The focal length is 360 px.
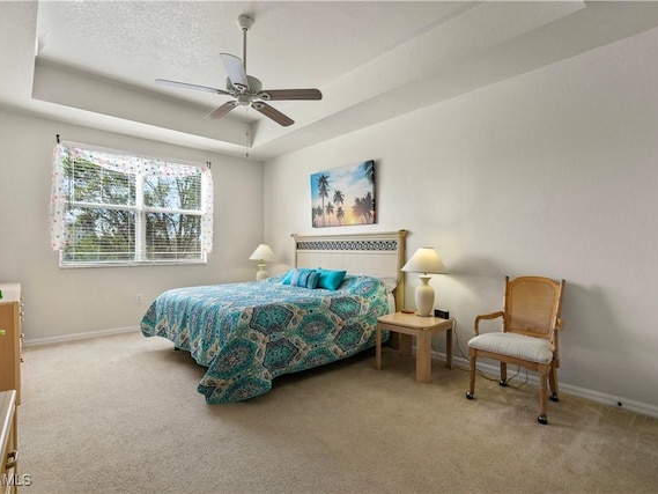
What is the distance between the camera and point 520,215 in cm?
307

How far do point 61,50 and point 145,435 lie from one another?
10.9 ft

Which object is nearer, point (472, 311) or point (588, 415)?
point (588, 415)

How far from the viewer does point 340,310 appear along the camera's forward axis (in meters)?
3.31

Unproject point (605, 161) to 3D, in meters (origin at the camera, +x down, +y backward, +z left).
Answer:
(-0.62, -2.66, -2.00)

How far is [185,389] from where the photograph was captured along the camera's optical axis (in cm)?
275

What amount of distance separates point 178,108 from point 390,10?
9.40 ft

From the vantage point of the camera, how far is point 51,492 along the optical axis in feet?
5.21

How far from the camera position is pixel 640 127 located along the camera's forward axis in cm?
252

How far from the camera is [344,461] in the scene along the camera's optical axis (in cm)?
186

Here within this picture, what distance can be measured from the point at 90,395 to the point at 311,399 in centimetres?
163

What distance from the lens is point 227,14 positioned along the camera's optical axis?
105 inches

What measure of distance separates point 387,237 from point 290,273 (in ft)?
4.21

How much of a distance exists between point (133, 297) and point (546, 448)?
456 cm

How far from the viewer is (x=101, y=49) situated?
3.13 metres

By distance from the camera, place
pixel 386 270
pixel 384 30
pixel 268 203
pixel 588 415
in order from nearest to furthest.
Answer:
pixel 588 415 → pixel 384 30 → pixel 386 270 → pixel 268 203

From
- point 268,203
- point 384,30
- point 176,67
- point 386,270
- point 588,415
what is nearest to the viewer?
point 588,415

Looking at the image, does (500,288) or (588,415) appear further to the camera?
(500,288)

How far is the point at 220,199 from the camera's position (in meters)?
5.42

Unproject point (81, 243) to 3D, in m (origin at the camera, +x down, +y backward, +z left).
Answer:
(-0.04, -4.21, 2.94)

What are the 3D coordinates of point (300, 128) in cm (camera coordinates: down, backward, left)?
(-142, -432, 35)

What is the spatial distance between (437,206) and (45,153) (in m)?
4.33
